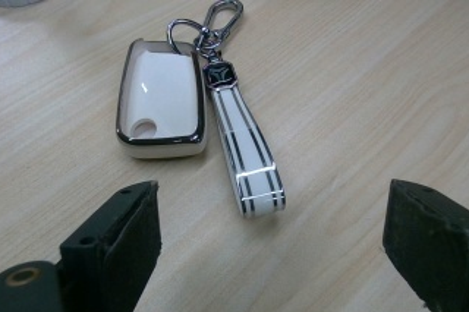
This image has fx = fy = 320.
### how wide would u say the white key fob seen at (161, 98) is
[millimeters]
about 41 millimetres

